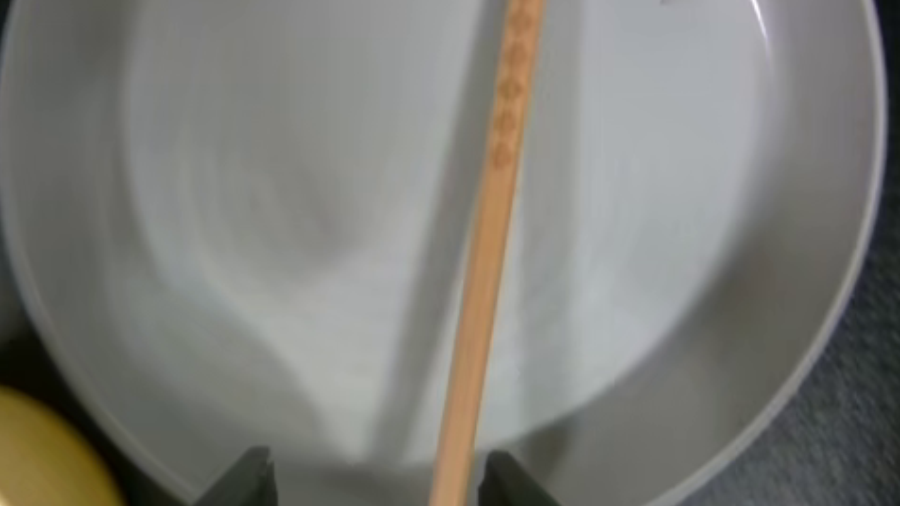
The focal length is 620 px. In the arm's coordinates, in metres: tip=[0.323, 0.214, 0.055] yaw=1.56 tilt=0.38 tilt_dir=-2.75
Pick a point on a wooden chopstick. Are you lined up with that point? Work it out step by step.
Wooden chopstick: at (462, 386)
Going straight down, the gripper lands at: (407, 373)
Offset right in the picture ~ 0.014 m
Offset up in the picture ~ 0.002 m
Picture right, in the arm's axes = (cos(yaw), sin(yaw)) = (cos(1.56), sin(1.56)) = (0.011, 1.000)
Picture up, in the arm's axes = (-sin(yaw), cos(yaw)) = (-1.000, 0.011)
Move = offset right * picture right + offset up * picture up = 0.014 * (0.011, 1.000) + 0.002 * (-1.000, 0.011) = (-0.002, 0.014) m
New position = tip + move = (0.323, 0.214) + (-0.002, 0.014) = (0.321, 0.228) m
Length of the move = sqrt((-0.002)**2 + 0.014**2) = 0.014 m
Lined up (within 0.02 m)? 0.014 < 0.02, so yes
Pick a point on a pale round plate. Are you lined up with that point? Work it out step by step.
Pale round plate: at (248, 70)
Going straight down, the gripper lands at: (407, 373)
Offset right in the picture ~ -0.041 m
Offset up in the picture ~ 0.077 m
Picture right, in the arm's axes = (cos(yaw), sin(yaw)) = (cos(1.56), sin(1.56)) = (0.011, 1.000)
Picture up, in the arm's axes = (-sin(yaw), cos(yaw)) = (-1.000, 0.011)
Move = offset right * picture right + offset up * picture up = -0.041 * (0.011, 1.000) + 0.077 * (-1.000, 0.011) = (-0.077, -0.040) m
New position = tip + move = (0.323, 0.214) + (-0.077, -0.040) = (0.246, 0.174) m
Length of the move = sqrt((-0.077)**2 + (-0.040)**2) = 0.087 m
Lined up (within 0.02 m)? 0.087 >= 0.02, so no
